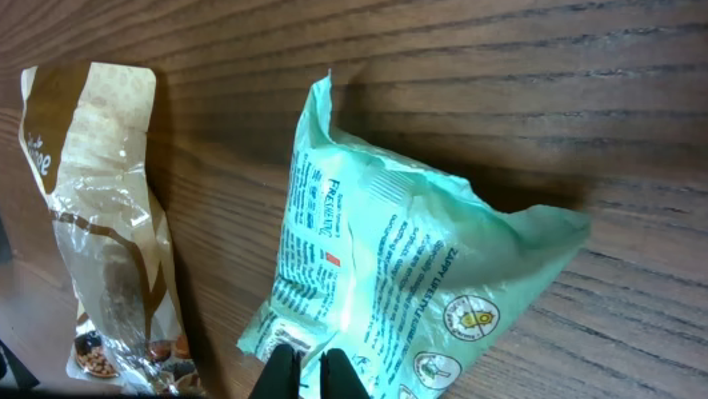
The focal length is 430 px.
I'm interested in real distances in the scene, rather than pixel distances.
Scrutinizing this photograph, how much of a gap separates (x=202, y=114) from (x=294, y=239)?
8.4cm

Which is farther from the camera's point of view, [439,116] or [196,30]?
[196,30]

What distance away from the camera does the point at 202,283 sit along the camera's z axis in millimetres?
229

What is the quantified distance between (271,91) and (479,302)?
0.336 ft

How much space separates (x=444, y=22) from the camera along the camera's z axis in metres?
0.114

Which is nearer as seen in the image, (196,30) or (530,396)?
(530,396)

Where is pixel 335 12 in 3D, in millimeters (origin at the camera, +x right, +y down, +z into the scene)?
(-6, -56, 131)

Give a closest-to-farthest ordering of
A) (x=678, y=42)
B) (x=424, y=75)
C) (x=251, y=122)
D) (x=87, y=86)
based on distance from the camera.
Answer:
1. (x=678, y=42)
2. (x=424, y=75)
3. (x=251, y=122)
4. (x=87, y=86)

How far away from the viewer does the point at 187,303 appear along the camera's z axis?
0.246 m

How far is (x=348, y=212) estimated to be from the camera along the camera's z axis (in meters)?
0.112

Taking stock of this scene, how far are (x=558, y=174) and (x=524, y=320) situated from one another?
0.045m

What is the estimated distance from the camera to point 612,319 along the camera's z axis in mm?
114

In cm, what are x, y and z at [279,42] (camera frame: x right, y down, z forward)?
(-2.6, -5.3, 14.7)

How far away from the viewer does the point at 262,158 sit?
0.557ft

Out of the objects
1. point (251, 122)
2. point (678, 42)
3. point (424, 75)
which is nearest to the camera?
point (678, 42)

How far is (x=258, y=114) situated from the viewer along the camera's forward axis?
16.4 cm

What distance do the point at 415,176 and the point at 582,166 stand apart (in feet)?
0.132

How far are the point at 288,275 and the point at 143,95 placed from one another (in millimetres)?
109

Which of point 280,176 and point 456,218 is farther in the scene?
point 280,176

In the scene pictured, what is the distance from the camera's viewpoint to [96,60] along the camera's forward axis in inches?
8.60

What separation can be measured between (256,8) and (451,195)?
98mm

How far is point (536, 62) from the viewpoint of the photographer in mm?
105

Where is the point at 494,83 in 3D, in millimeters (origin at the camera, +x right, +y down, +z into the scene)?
(35, -29, 112)
